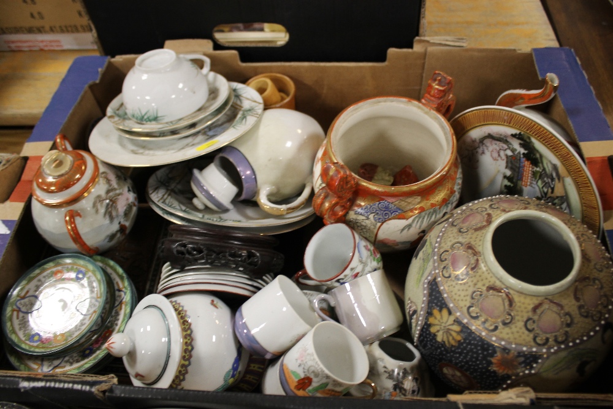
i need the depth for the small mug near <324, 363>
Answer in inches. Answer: around 20.1 inches
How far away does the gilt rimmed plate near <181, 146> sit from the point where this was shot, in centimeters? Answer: around 59.8 centimeters
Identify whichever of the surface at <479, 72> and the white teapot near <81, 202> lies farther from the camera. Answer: the surface at <479, 72>
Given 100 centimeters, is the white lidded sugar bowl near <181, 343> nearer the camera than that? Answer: yes
